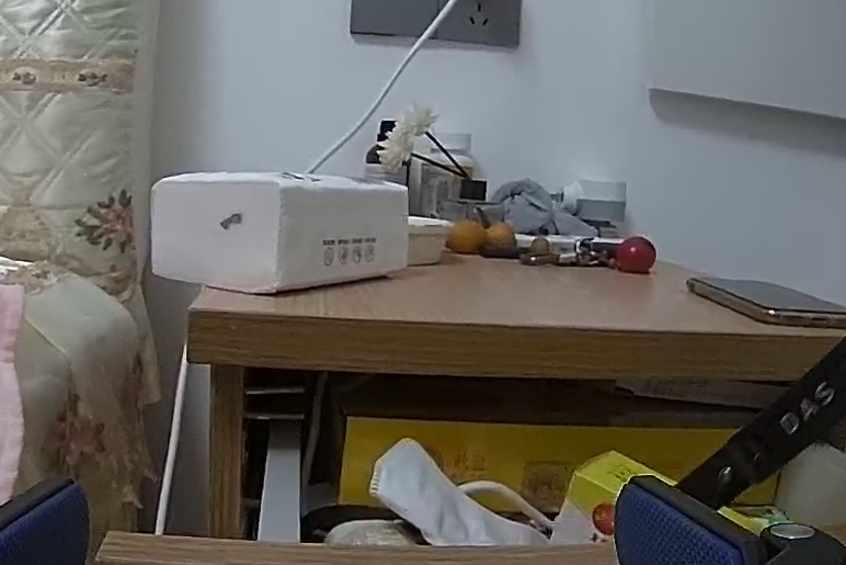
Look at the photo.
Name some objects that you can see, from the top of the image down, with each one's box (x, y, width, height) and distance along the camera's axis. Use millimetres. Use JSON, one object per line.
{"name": "white flower", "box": [377, 104, 60, 70], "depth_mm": 713}
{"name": "white tissue pack", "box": [150, 172, 259, 121], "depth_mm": 397}
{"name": "gray cloth", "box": [479, 180, 117, 57], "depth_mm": 731}
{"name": "small orange fruit", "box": [446, 218, 42, 37], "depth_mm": 670}
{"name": "red ball", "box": [614, 235, 44, 39], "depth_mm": 608}
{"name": "yellow box", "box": [339, 416, 438, 97], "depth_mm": 405}

